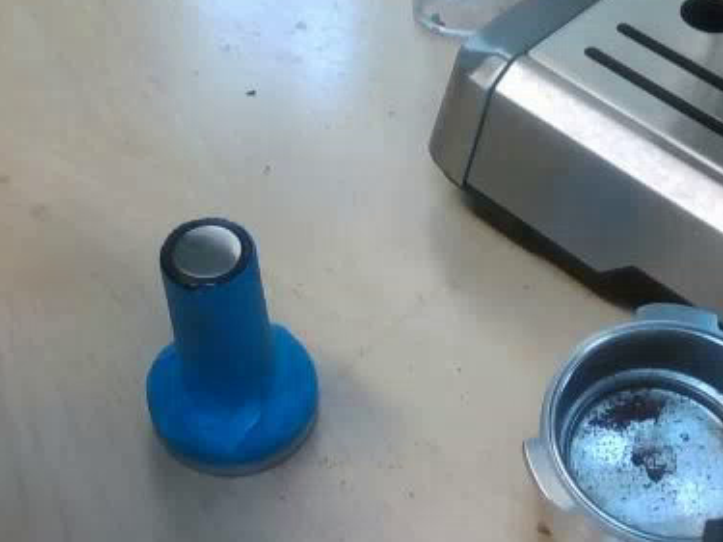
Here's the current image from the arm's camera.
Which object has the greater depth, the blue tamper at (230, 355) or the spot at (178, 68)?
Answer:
The spot at (178, 68)
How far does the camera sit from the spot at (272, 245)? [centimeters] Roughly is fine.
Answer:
40 cm
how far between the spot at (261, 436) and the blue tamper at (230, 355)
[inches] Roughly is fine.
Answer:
1 in
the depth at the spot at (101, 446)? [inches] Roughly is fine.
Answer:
14 in
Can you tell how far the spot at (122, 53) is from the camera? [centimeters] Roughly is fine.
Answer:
46 cm
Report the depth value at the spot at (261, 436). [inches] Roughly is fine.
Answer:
13 in
